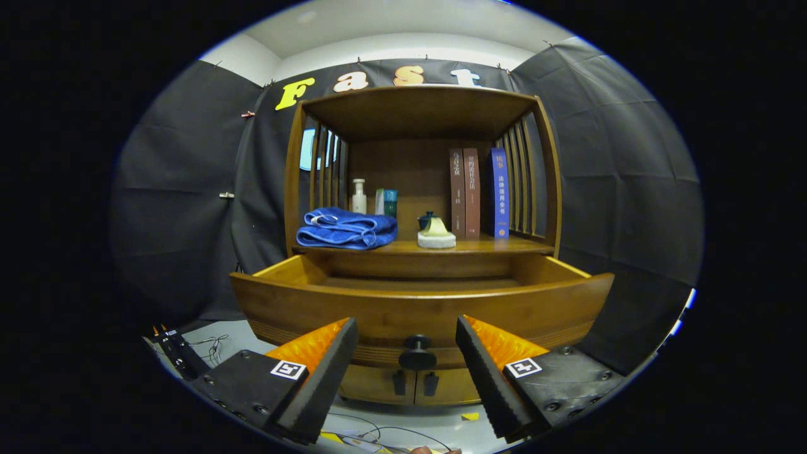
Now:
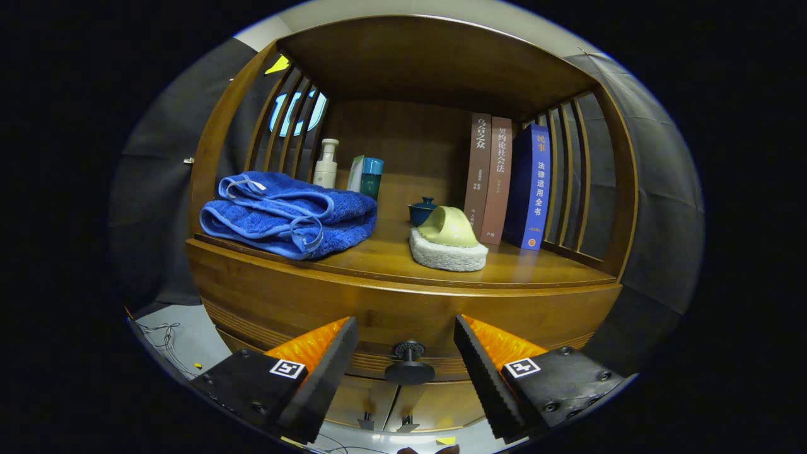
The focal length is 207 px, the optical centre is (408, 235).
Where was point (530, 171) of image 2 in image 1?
[493, 184]
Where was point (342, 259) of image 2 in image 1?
[383, 249]
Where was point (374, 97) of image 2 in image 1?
[380, 140]
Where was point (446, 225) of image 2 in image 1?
[431, 227]
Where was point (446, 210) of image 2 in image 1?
[432, 220]
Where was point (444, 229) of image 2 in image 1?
[430, 229]
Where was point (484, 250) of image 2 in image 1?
[453, 237]
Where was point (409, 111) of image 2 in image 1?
[408, 148]
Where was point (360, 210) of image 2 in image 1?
[389, 225]
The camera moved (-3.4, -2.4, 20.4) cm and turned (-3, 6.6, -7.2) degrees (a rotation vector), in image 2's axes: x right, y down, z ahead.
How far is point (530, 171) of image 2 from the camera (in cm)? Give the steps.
In image 1: (493, 184)
Lens distortion: too large to triangulate
Depth by eye ≈ 30.0 cm
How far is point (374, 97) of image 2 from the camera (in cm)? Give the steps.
In image 1: (380, 140)
Lens distortion: too large to triangulate
Depth by eye ≈ 40.9 cm
